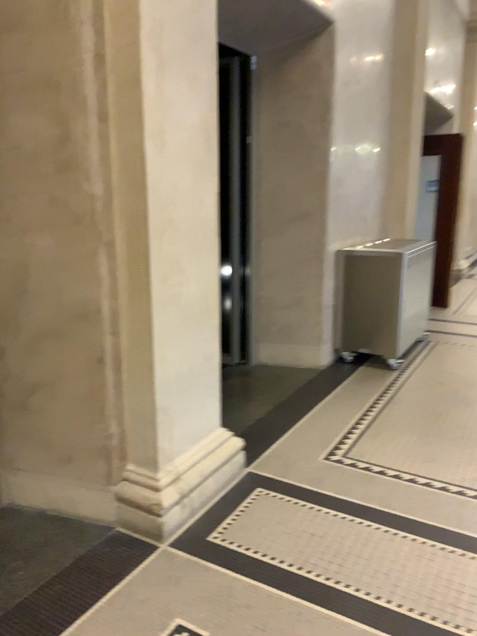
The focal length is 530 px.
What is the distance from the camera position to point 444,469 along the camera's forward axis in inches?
114

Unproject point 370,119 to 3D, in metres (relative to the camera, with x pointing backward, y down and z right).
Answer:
(-4.88, -1.76, 1.22)

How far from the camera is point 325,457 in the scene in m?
3.06

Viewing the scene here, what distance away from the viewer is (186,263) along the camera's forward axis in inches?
96.6

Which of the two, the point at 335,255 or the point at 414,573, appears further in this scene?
the point at 335,255

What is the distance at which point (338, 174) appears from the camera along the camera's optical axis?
457 cm

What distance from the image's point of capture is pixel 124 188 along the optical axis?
2.14 meters

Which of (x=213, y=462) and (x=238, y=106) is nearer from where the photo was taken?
(x=213, y=462)

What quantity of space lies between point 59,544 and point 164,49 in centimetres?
212

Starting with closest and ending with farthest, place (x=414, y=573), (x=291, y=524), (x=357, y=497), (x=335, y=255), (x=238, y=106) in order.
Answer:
(x=414, y=573) → (x=291, y=524) → (x=357, y=497) → (x=238, y=106) → (x=335, y=255)

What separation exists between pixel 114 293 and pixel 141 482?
0.85 meters

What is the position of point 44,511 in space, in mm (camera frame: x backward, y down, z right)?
(-2529, 956, -918)

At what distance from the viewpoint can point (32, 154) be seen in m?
2.15

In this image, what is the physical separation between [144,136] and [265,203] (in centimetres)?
242

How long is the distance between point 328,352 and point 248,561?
2.73 m

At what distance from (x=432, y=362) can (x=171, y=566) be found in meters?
3.32

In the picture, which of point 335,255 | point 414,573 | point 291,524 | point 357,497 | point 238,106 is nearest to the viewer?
point 414,573

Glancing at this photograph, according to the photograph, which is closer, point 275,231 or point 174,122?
point 174,122

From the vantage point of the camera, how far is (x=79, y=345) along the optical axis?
2289 mm

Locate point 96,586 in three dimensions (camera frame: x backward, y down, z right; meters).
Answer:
(-2.04, 1.06, -0.54)

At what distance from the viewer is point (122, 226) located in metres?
2.19

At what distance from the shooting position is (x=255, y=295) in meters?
4.60

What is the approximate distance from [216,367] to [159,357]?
538mm
